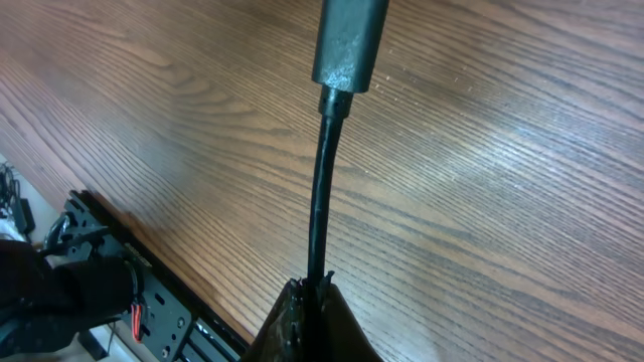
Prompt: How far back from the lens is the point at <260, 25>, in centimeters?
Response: Somewhere near 32.9 cm.

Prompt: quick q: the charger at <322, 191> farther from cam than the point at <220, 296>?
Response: no

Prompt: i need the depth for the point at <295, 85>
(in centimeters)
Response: It's 31.0 cm away.

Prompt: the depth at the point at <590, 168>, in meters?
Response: Approximately 0.217 m.

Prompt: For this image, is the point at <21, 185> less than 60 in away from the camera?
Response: no

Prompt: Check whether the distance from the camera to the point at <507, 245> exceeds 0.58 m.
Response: no

